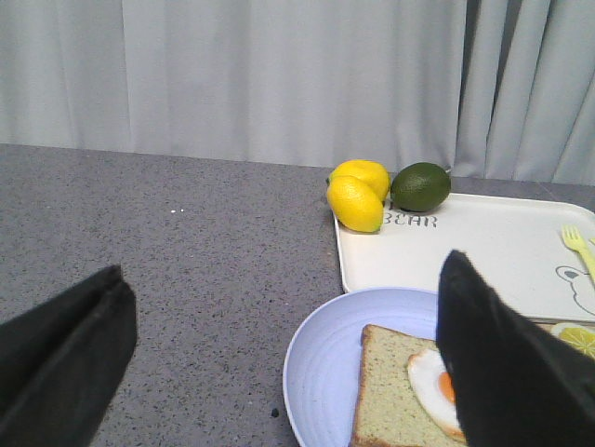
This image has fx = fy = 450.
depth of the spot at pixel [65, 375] 0.075 meters
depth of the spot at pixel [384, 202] 0.643 meters
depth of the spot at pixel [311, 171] 0.738 meters
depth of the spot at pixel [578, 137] 0.748 meters
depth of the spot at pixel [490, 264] 0.536 meters
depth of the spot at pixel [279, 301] 0.447 meters
